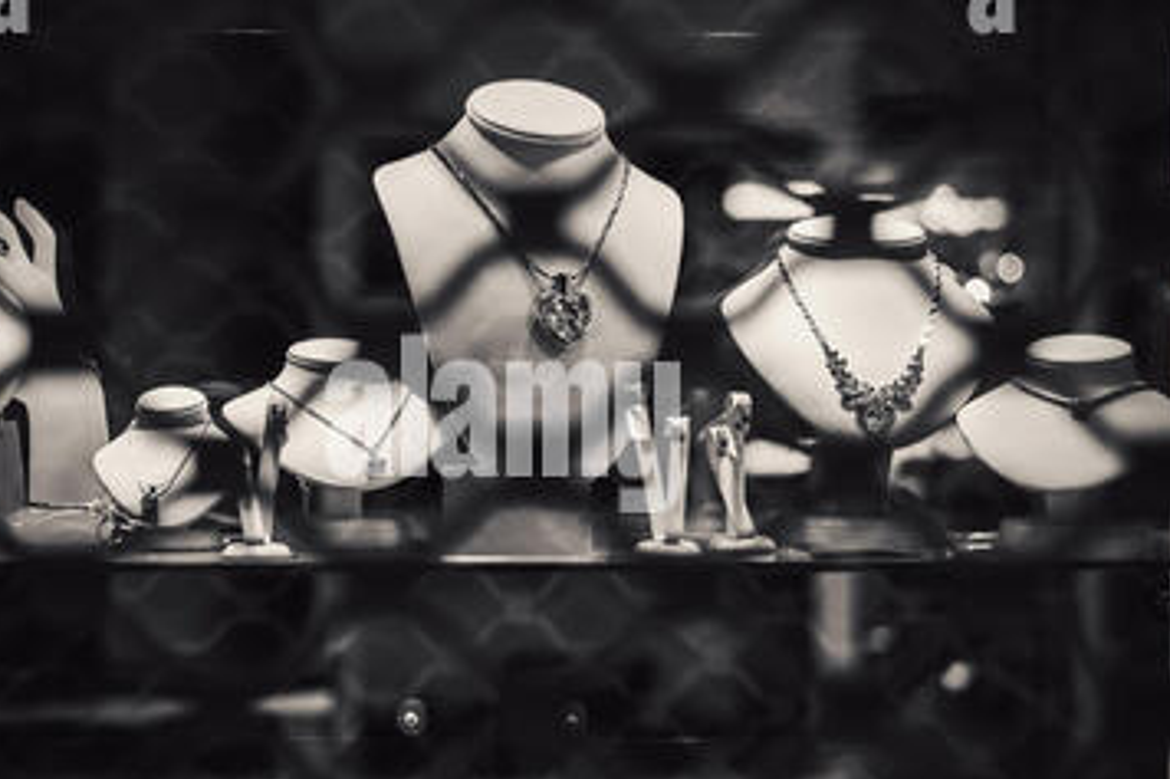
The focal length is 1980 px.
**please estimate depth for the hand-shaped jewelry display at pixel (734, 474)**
About 4.7 ft.

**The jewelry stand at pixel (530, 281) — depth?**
About 4.7 ft.

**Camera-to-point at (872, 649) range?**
About 5.0 ft.

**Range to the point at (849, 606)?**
About 5.0 ft.

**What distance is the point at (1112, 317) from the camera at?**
About 5.0 ft.

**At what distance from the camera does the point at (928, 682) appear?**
About 5.0 ft.

